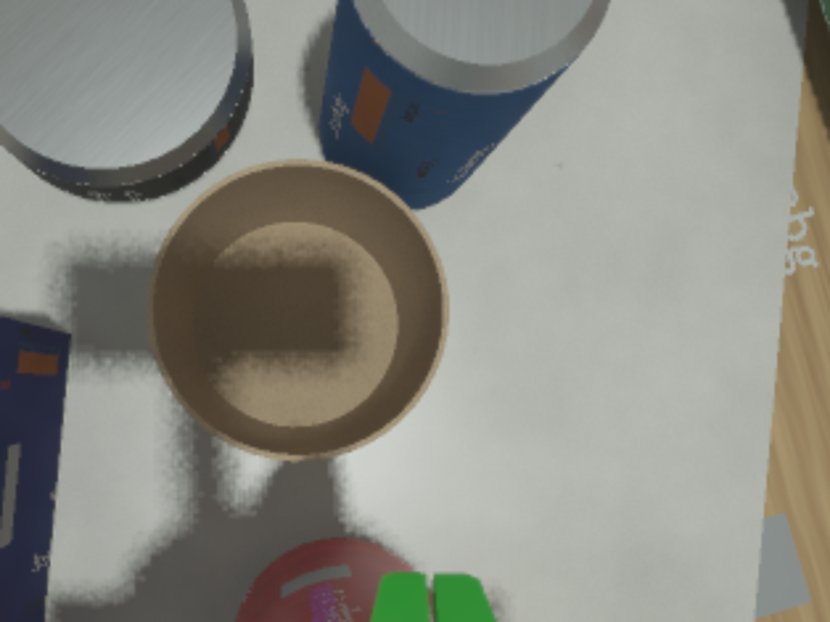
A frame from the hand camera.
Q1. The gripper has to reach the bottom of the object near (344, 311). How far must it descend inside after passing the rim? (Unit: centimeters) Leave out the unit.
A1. 5.8

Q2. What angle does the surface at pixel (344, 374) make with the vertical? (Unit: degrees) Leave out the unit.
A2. 90

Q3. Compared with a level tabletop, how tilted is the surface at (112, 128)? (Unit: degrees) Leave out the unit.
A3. 0

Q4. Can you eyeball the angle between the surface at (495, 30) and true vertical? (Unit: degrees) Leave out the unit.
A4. 90

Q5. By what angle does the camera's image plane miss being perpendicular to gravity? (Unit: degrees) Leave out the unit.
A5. 9

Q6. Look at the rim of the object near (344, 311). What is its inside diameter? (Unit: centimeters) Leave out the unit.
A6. 7.5

